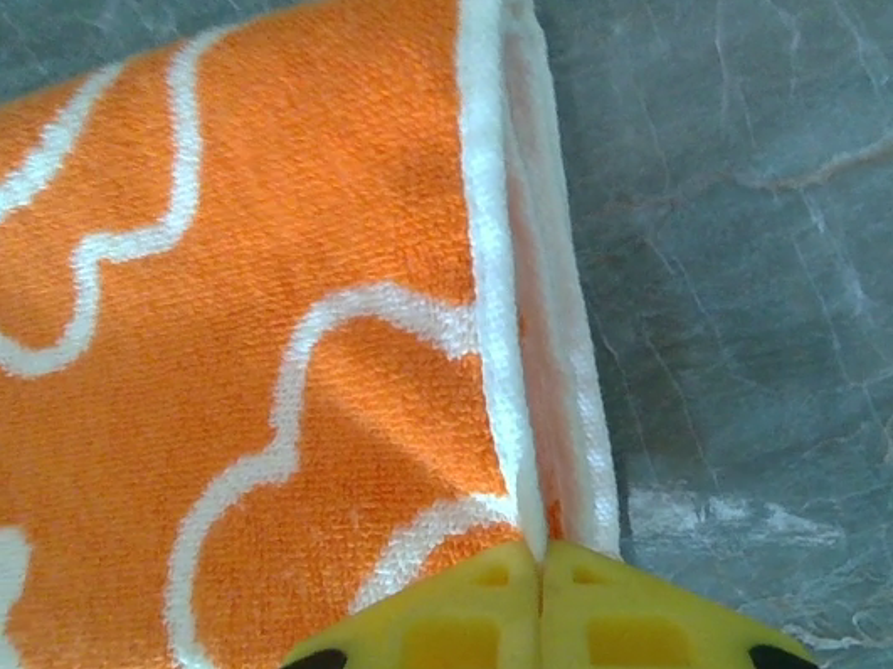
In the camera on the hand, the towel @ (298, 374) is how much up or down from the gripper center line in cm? Up 1.5 centimeters
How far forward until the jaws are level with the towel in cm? About 3.2 centimeters
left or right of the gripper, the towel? Left
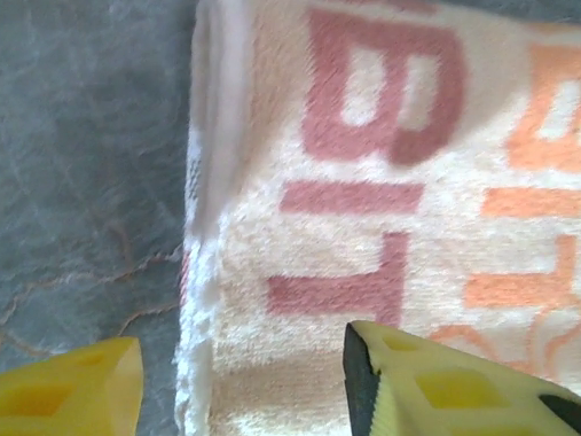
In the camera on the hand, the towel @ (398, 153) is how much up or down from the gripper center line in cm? Up 2.9 centimeters
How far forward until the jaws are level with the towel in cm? About 3.6 centimeters
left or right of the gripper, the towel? Right
